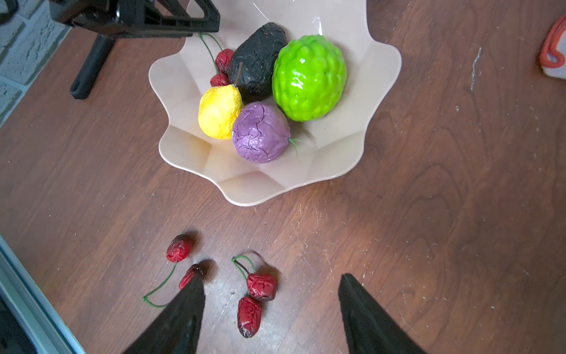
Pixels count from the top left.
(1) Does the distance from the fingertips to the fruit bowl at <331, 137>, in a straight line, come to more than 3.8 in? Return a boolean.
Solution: true
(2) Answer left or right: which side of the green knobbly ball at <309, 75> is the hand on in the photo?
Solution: left
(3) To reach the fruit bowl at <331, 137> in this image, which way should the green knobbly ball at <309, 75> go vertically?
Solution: down
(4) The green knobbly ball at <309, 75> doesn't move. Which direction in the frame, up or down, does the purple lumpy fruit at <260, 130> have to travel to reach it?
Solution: up
